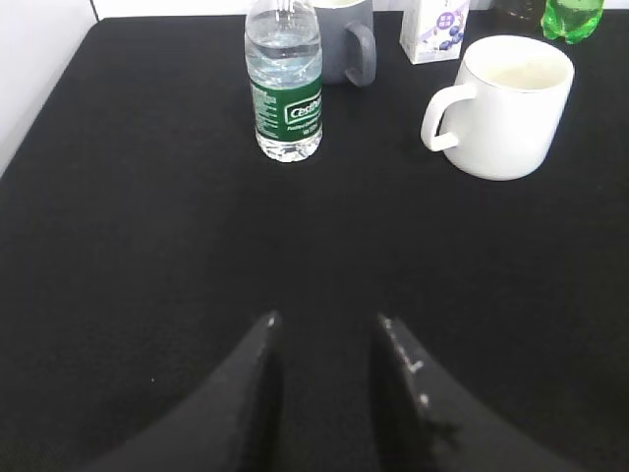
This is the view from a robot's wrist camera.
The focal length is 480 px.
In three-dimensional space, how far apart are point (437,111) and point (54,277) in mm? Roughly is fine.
Point (437,111) and point (54,277) are 304mm apart.

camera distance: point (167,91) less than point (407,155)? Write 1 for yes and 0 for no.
0

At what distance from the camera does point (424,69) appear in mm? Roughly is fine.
Along the camera's viewing axis, point (424,69) is 521mm out.

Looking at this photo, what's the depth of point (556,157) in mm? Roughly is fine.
Point (556,157) lies at roughly 423mm from the camera.

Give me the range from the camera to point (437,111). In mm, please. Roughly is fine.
From where the picture was taken, point (437,111) is about 374mm away.

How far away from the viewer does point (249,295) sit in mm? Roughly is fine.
In this image, the depth of point (249,295) is roughly 327mm.

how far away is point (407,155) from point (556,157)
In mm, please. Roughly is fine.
Point (556,157) and point (407,155) are 128mm apart.

